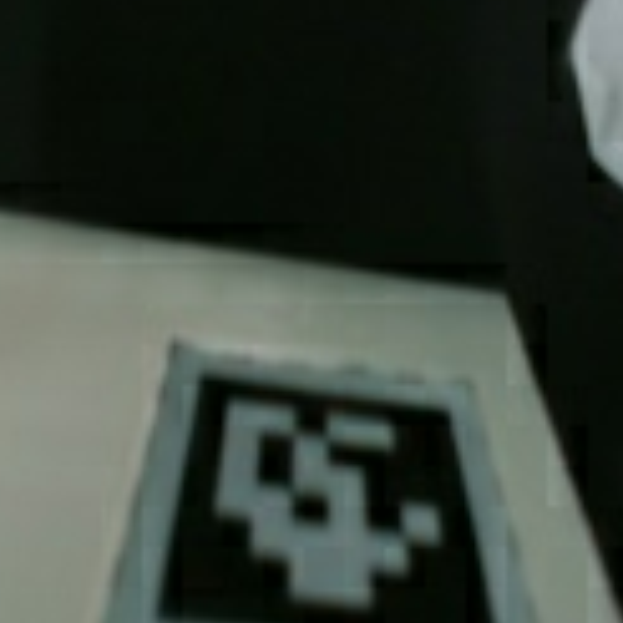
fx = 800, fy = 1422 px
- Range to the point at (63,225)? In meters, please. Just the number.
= 0.08
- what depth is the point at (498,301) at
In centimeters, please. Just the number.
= 8
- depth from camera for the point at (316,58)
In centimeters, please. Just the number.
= 8
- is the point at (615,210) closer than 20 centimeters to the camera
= yes
